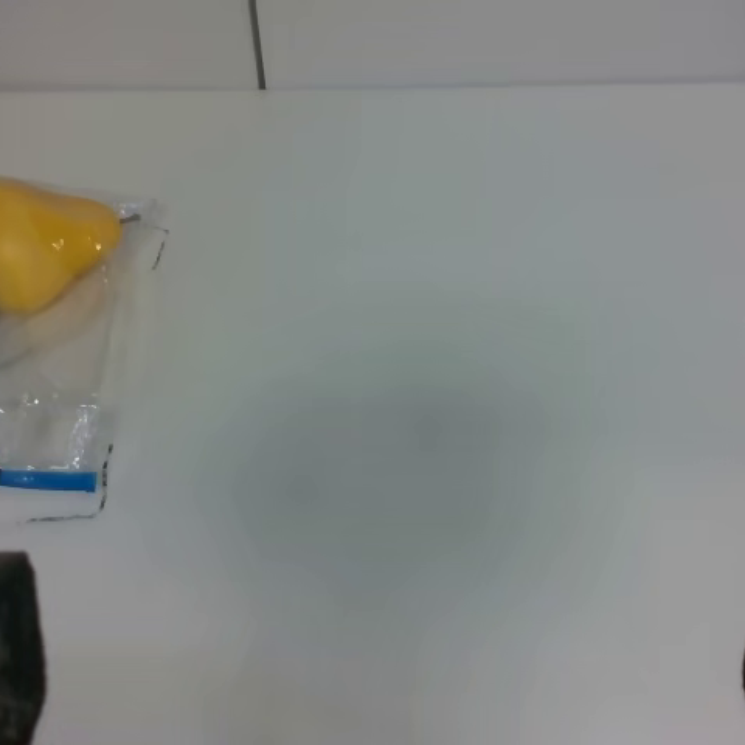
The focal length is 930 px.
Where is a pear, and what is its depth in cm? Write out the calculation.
Pixel: (22, 239)
Edges: (12, 313), (44, 189)
Span in the image = √((44 - 12)² + (313 - 189)²) = 128 px
Actual span ≈ 6.6 cm
Distance = focal length · actual span / span in the image = 930 · 6.6 / 128 = 48.0 cm
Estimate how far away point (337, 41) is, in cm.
65.3
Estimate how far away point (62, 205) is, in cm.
47.9
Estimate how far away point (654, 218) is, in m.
0.555
